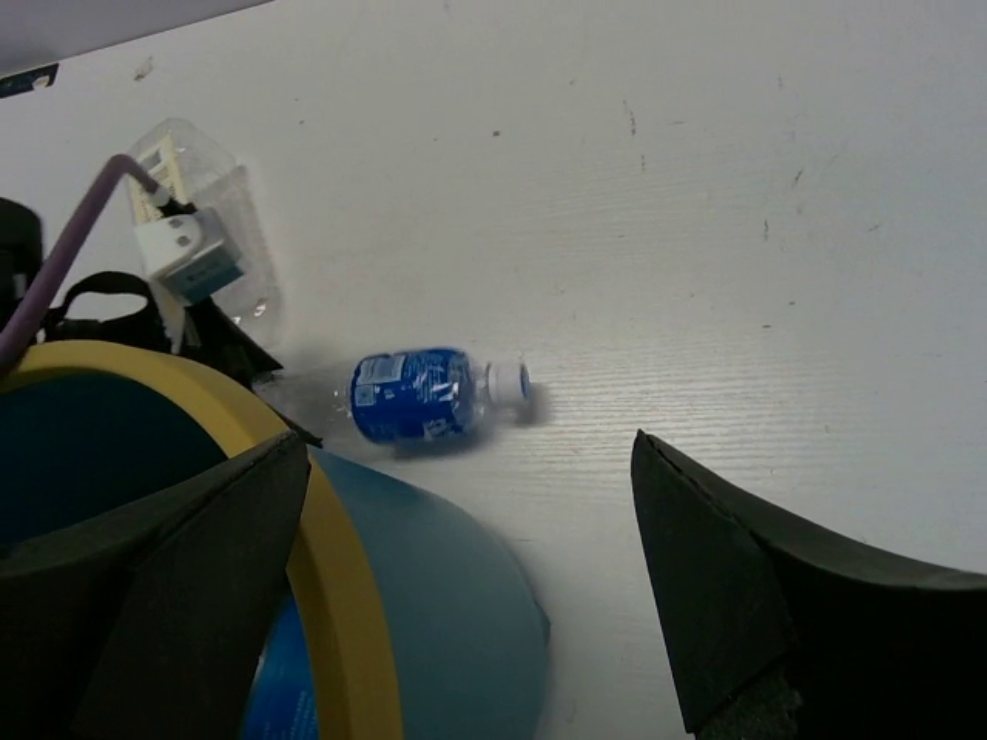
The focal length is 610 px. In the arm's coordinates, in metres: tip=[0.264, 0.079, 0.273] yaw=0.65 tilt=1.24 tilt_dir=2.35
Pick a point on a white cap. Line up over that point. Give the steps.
White cap: pixel (509, 384)
Where the gripper would land: (622, 531)
Offset right in the picture ≈ -0.069 m
Offset up in the picture ≈ 0.098 m
Picture right, in the arm's axes = (cos(yaw), sin(yaw)) = (cos(0.65), sin(0.65)) = (0.796, 0.605)
Picture up, in the arm's axes = (-sin(yaw), cos(yaw)) = (-0.605, 0.796)
Move = offset right * picture right + offset up * picture up = -0.069 * (0.796, 0.605) + 0.098 * (-0.605, 0.796) = (-0.114, 0.036) m
Target = tip + move = (0.264, 0.079) + (-0.114, 0.036) = (0.150, 0.115) m
Distance to move = sqrt((-0.114)^2 + 0.036^2) = 0.120 m
Already lined up (within 0.02 m)? 0.120 >= 0.02, so no
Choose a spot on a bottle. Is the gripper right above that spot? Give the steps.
Bottle: pixel (417, 396)
Where the gripper would land: (622, 531)
Offset right in the picture ≈ -0.113 m
Offset up in the picture ≈ 0.078 m
Picture right, in the arm's axes = (cos(yaw), sin(yaw)) = (cos(0.65), sin(0.65)) = (0.796, 0.605)
Picture up, in the arm's axes = (-sin(yaw), cos(yaw)) = (-0.605, 0.796)
Move = offset right * picture right + offset up * picture up = -0.113 * (0.796, 0.605) + 0.078 * (-0.605, 0.796) = (-0.137, -0.006) m
Target = tip + move = (0.264, 0.079) + (-0.137, -0.006) = (0.127, 0.073) m
Distance to move = sqrt((-0.137)^2 + (-0.006)^2) = 0.137 m
Lined up (within 0.02 m)? 0.137 >= 0.02, so no
